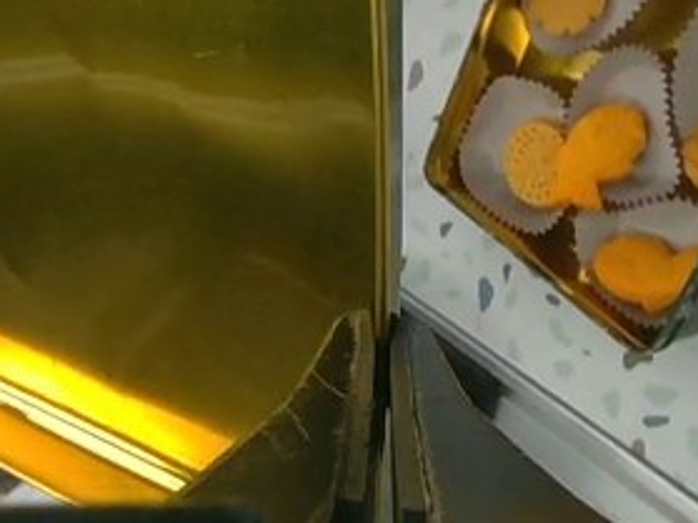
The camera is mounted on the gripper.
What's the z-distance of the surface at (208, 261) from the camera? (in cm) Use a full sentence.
As far as I can tell, the surface at (208, 261) is 17.9 centimetres from the camera.

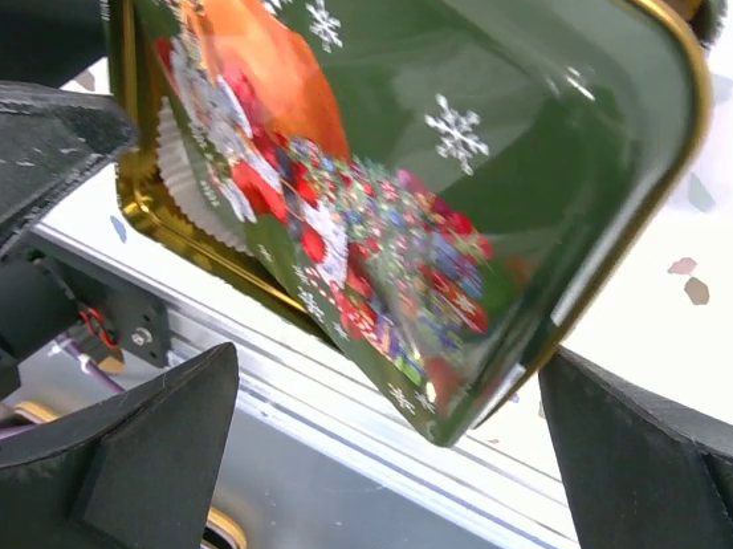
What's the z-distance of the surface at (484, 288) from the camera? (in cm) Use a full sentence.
As far as I can tell, the surface at (484, 288) is 10.9 centimetres from the camera.

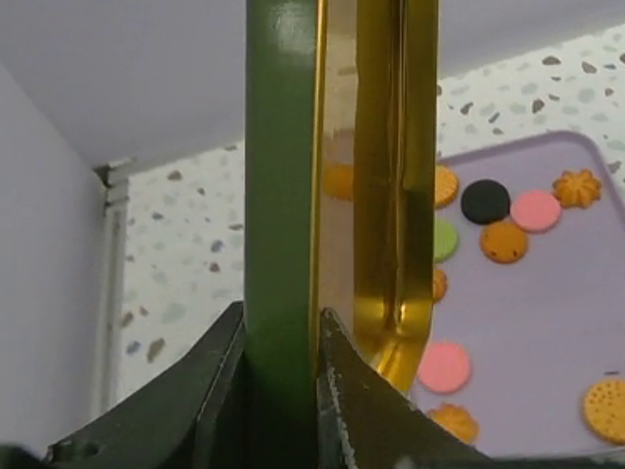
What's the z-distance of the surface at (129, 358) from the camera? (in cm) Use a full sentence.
As far as I can tell, the surface at (129, 358) is 63.9 centimetres from the camera.

